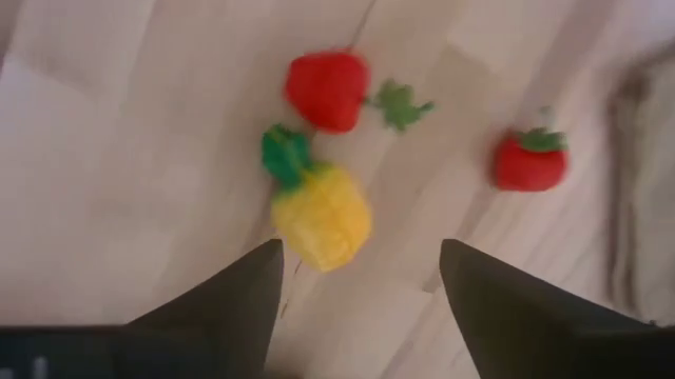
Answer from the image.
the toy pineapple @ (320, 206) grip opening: 0.045 m
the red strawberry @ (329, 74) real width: 0.039 m
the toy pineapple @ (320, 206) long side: 0.076 m
